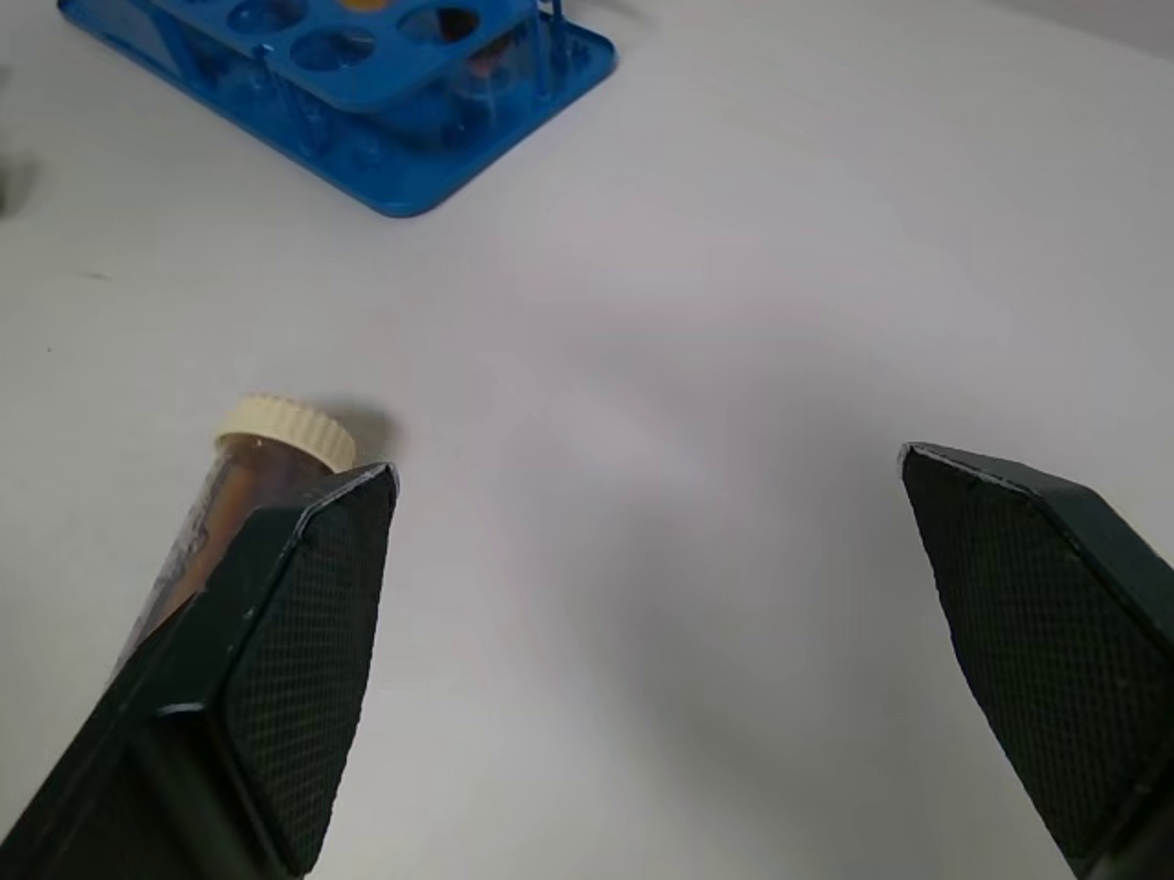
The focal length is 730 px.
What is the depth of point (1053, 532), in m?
0.070
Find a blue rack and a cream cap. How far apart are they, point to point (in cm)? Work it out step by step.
Blue rack: at (393, 96), depth ≈ 23.2 cm
Cream cap: at (299, 426), depth ≈ 17.8 cm
Offset across the image ≈ 10.8 cm
Depth offset = 23.2 - 17.8 = 5.4 cm
Distance = sqrt(offset across the image^2 + depth offset^2) = sqrt(10.8^2 + 5.4^2) = 12.1 cm
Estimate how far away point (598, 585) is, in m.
0.181
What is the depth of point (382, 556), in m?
0.095
